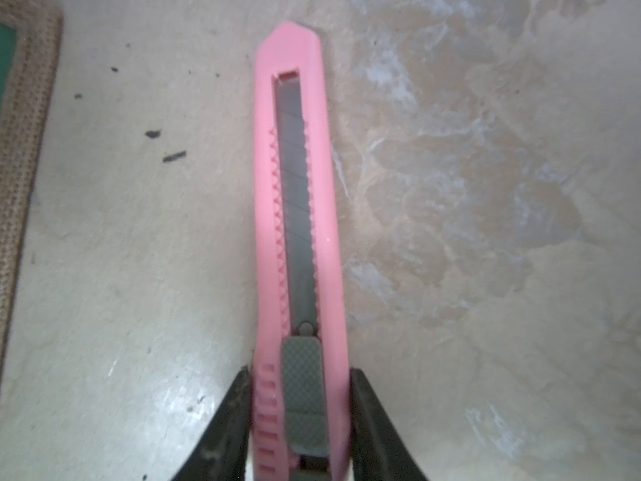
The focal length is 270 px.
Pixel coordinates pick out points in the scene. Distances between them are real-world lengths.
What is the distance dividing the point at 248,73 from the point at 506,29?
3.94 inches

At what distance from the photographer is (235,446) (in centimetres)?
7.0

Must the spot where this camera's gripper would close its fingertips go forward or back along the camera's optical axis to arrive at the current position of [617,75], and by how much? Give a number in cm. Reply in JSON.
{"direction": "forward", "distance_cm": 1.8}

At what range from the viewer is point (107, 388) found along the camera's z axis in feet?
0.305

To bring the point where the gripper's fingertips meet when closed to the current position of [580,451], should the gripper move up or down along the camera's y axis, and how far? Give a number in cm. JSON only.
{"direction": "down", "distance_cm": 2.5}

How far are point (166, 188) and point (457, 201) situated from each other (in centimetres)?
10.9

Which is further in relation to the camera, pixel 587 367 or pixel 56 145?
pixel 587 367

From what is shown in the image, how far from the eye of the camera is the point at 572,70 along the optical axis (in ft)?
0.366

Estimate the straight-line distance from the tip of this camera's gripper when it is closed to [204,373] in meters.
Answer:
0.036

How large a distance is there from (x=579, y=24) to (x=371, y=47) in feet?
0.265

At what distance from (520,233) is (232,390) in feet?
0.379

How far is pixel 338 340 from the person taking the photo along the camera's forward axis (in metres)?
0.087

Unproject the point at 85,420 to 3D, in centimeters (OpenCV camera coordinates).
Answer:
(-8.6, 6.1, 9.2)

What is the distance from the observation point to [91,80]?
0.093 meters

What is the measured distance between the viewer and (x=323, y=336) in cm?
8.7

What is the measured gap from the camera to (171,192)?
0.312ft

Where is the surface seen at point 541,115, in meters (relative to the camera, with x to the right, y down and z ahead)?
(0.084, -0.045, 0.110)

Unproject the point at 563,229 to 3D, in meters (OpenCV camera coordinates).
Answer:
(0.092, -0.004, 0.111)

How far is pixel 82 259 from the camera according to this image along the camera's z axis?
0.303 ft

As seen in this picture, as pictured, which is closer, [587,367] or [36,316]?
[36,316]

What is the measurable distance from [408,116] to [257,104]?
57mm

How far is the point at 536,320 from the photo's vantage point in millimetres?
110

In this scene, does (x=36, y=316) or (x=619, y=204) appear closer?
(x=36, y=316)

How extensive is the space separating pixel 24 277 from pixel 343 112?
13.1 cm

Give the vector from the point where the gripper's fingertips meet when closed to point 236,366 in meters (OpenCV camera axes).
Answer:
(-0.024, -0.007, 0.002)
